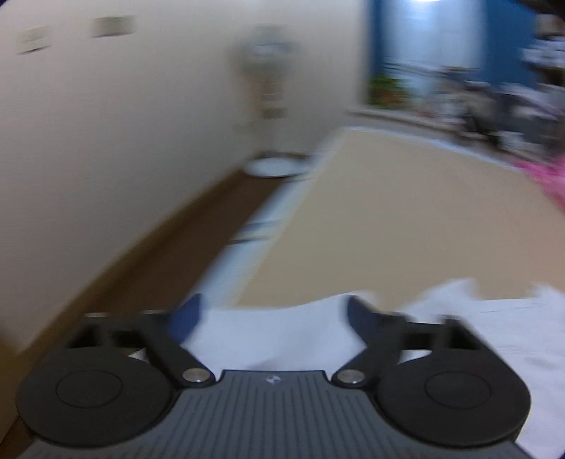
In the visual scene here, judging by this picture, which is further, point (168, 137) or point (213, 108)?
point (213, 108)

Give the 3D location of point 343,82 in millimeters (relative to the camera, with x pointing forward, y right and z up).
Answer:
(1629, 460, 1079)

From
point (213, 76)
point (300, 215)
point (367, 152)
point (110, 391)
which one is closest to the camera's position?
point (110, 391)

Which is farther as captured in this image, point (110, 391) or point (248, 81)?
point (248, 81)

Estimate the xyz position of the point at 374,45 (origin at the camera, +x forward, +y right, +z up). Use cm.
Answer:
(180.1, 84.9, 167.7)

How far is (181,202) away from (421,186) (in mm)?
1242

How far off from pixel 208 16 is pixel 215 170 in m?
1.021

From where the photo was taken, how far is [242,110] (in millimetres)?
1722

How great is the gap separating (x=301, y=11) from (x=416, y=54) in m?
1.180

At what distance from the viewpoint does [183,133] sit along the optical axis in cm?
130.4

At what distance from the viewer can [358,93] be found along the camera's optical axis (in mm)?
1677

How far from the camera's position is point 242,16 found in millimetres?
1357

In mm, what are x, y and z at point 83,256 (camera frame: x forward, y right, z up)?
(893, -837, -99)

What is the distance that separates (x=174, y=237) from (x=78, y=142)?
735 millimetres

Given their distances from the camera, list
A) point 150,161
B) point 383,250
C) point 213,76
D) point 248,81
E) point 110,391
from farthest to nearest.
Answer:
point 248,81 → point 213,76 → point 150,161 → point 383,250 → point 110,391

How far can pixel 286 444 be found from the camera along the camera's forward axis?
4.1cm

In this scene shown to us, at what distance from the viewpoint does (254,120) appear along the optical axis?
6.099 feet

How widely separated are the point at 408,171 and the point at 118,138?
1.147m

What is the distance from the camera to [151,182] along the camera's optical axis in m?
1.191

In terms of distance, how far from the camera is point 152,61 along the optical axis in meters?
0.940

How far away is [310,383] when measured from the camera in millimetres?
58

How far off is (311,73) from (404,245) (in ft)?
5.514

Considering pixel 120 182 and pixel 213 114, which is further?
pixel 213 114
